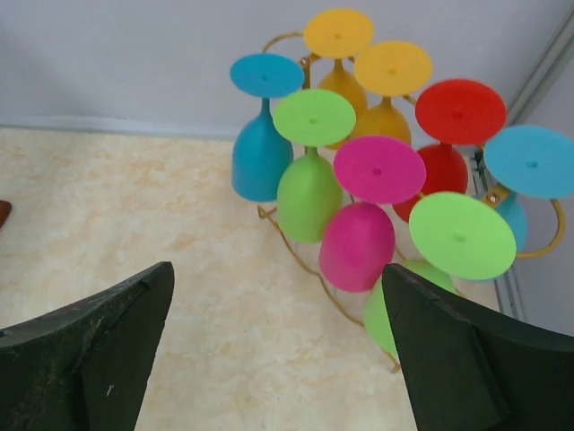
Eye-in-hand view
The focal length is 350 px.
depth at the spot at 526,61 = 58.2 cm.
the spot at 238,79 to the spot at 468,291 straight line = 49.2 cm.
the spot at 238,79 z distance from camera = 34.2 cm.
far object the spot at 468,291 vs the spot at 253,405 = The spot at 468,291.
the spot at 306,223 depth (from camera) = 40.5 cm.
depth reading for the spot at 244,393 = 50.7 cm.
depth of the spot at 443,324 = 9.3 cm.
